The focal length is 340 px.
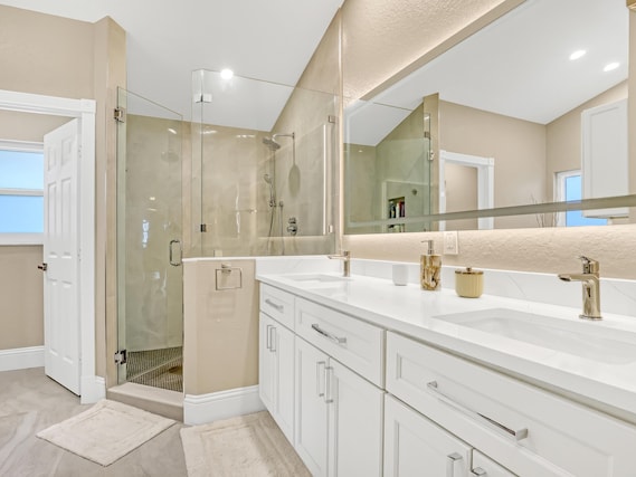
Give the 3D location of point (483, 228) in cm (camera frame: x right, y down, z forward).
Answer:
(68, -4, 145)

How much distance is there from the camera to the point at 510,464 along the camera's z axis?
669 millimetres

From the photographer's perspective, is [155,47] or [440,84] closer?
[440,84]

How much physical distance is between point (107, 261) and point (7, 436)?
1146 mm

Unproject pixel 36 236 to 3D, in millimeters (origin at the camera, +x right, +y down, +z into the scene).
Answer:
(-2558, -21, 2974)

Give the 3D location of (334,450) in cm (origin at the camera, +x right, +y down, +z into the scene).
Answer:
(6, 78, 126)

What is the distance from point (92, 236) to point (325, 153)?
1.83 metres

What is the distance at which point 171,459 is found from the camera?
1.74 m

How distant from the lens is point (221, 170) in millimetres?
2283

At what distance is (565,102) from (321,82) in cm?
194

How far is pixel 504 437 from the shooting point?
2.24ft

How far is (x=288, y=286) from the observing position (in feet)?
5.45

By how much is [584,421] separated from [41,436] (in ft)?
8.48

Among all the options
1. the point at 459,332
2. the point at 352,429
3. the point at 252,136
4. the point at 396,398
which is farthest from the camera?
the point at 252,136

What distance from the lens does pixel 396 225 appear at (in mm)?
1965

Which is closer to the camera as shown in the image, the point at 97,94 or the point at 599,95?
the point at 599,95

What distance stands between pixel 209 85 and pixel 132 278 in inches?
66.1

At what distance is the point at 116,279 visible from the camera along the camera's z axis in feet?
8.11

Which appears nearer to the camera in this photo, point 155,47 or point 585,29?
point 585,29

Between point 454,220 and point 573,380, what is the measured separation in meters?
1.09

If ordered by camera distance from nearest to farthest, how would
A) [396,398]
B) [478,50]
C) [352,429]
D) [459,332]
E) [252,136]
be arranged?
[459,332] < [396,398] < [352,429] < [478,50] < [252,136]

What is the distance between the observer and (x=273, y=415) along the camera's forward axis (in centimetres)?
190

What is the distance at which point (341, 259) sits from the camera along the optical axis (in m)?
2.21
